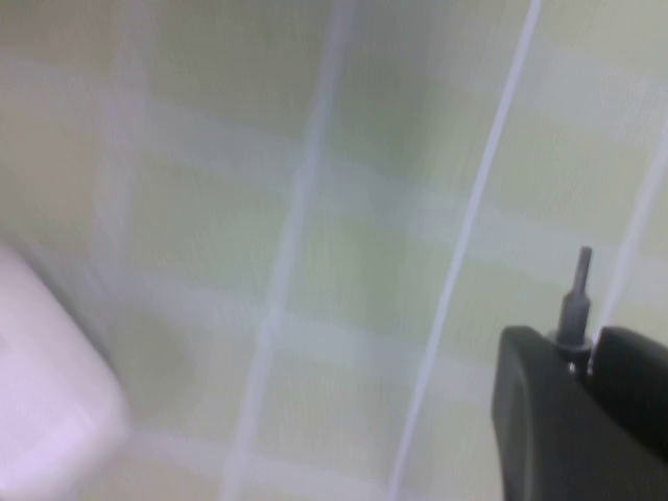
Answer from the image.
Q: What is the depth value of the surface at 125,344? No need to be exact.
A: Around 25 cm
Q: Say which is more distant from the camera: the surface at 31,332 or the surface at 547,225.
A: The surface at 547,225
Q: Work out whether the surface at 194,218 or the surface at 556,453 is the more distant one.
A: The surface at 194,218
